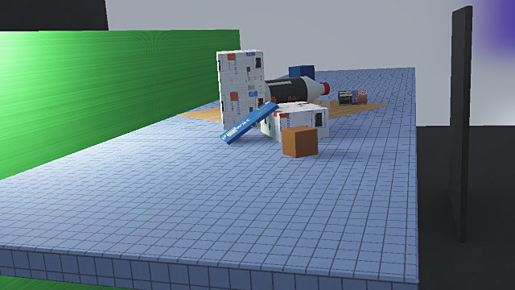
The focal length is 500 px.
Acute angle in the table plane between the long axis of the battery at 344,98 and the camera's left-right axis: 1°
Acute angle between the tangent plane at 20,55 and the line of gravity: 0°
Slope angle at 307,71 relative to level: 89°
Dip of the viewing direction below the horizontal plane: 12°
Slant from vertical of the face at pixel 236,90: 0°
